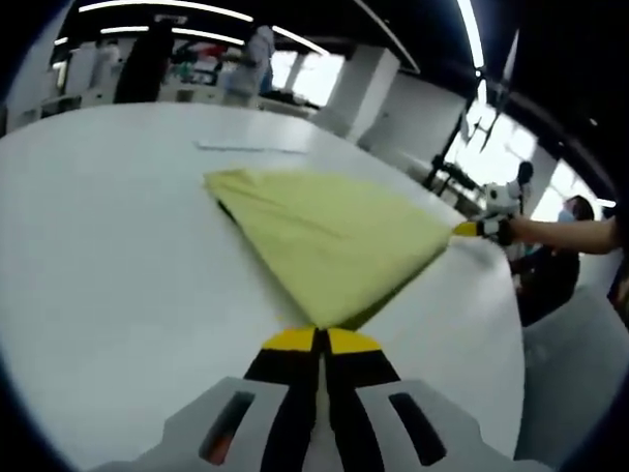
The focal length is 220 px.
The surface at (172, 316) lies at roughly 10.2 centimeters from the camera.
The photo places the surface at (364, 82) at a depth of 331.2 centimeters.
The distance from the camera to the yellow-green cloth garment seen at (326, 238) is 20.6 centimeters.
Relative to the camera, the surface at (356, 52) sits at a depth of 322.8 centimeters.
